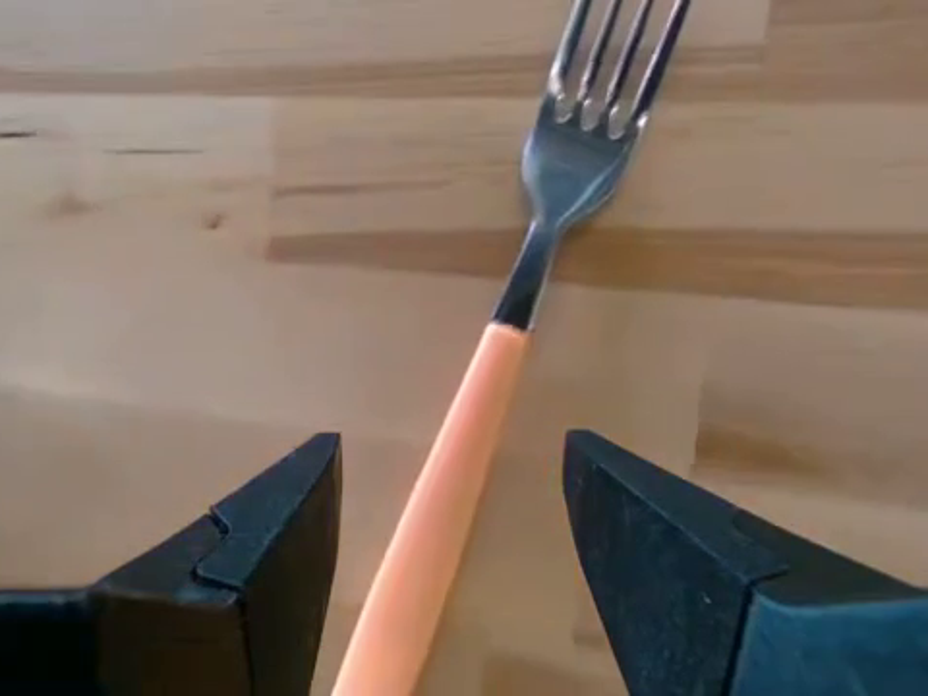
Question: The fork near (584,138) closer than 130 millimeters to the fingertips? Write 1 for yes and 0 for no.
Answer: 1

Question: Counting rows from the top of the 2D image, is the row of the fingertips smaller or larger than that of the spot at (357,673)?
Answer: smaller

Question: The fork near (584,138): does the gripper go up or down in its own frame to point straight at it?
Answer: up

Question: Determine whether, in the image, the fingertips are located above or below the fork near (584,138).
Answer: below

